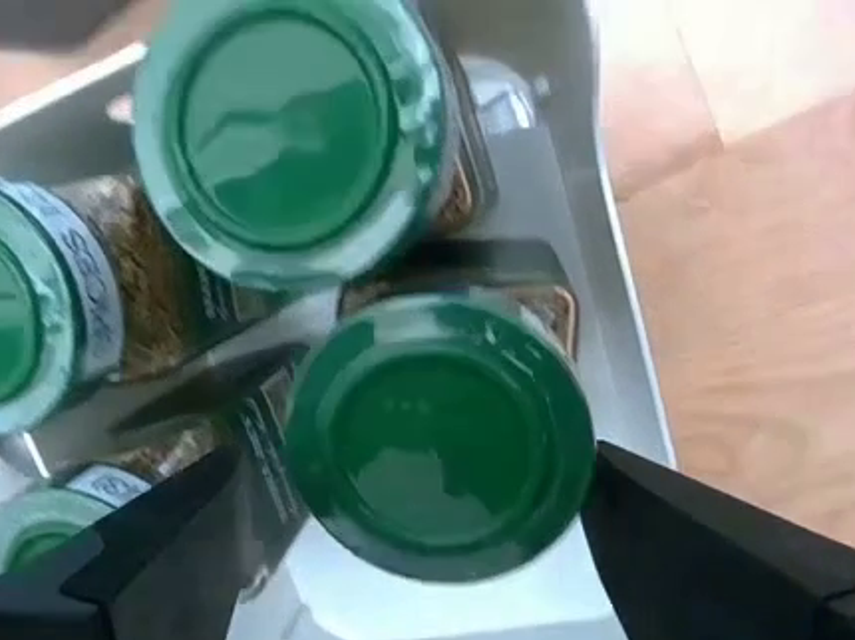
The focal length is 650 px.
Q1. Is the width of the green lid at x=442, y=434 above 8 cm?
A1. nope

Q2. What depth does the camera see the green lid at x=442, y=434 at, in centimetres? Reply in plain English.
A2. The camera is 8.3 cm from the green lid at x=442, y=434.

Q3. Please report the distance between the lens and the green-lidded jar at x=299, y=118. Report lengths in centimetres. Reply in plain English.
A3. It's roughly 8.2 cm from the lens.

